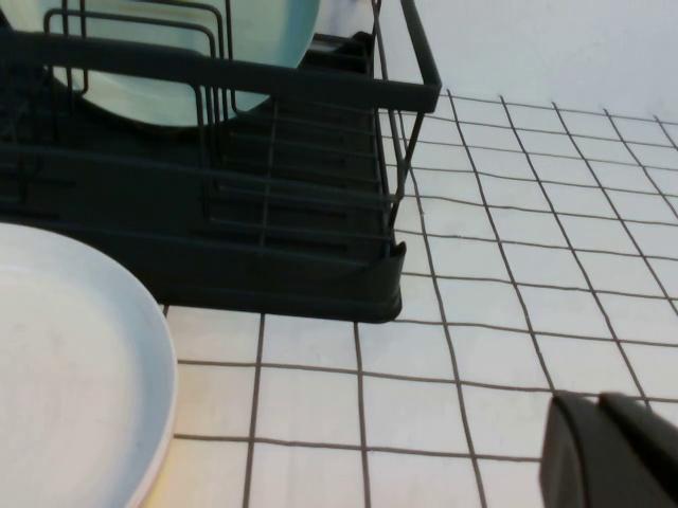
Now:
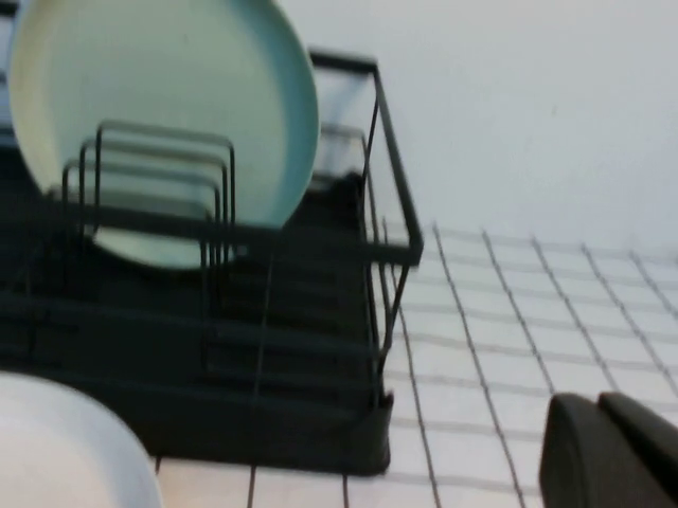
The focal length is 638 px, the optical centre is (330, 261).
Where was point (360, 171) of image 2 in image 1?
[369, 30]
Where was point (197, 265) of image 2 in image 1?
[195, 121]
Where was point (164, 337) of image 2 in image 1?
[164, 191]
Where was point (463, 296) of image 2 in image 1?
[478, 161]
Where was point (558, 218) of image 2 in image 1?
[580, 80]
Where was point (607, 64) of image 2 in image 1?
out of view
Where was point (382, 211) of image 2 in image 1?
[393, 75]
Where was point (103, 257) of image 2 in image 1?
[96, 116]
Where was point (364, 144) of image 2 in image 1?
[373, 1]
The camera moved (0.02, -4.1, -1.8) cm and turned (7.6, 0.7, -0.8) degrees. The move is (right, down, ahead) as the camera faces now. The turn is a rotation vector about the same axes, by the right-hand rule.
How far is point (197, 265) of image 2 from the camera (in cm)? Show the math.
In image 1: (195, 121)
Lens distortion: small
Corrected for the turn = (195, 121) rotated by (-7.6, -0.7, 0.8) degrees = (191, 206)
Parallax in y = 206 - 265 = -59 px
Pixels from centre = 206 - 261 = -55 px
Depth = (focal length * move down - pixels from centre * move ahead) / parallax = (638 * (-4.1) - (-55) * (-1.8)) / (-59) = (-2615.8 - 99) / (-59) = -2714.8 / (-59) = 46.0 cm
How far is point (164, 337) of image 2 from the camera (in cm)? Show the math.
In image 1: (164, 191)
Lens distortion: small
Corrected for the turn = (164, 191) rotated by (-7.6, -0.7, 0.8) degrees = (157, 273)
Parallax in y = 273 - 337 = -64 px
Pixels from centre = 273 - 261 = 12 px
Depth = (focal length * move down - pixels from centre * move ahead) / parallax = (638 * (-4.1) - 12 * (-1.8)) / (-64) = (-2615.8 - (-21.6)) / (-64) = -2594.2 / (-64) = 40.5 cm
